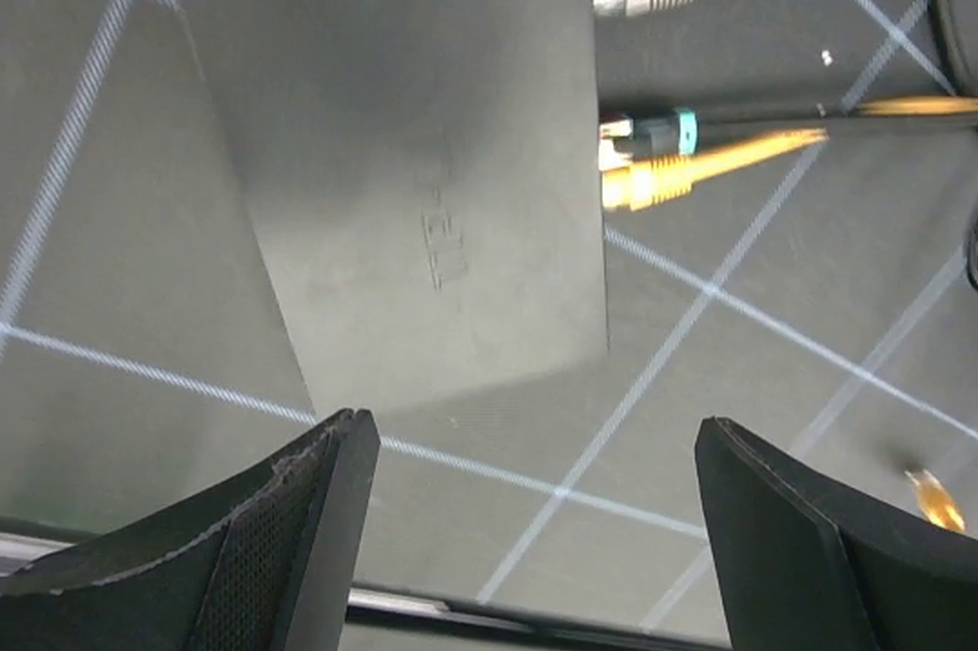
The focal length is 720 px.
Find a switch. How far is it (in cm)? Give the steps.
Location: (403, 142)
Edges: (239, 164), (594, 145)
Apparent size = √((594 - 239)² + (164 - 145)²) = 356 px
Actual size ≈ 9.6 cm
Distance = focal length · actual size / apparent size = 720 · 9.6 / 356 = 19.4 cm
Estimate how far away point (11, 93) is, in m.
0.18
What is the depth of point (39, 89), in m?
0.18
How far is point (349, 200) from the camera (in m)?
0.19
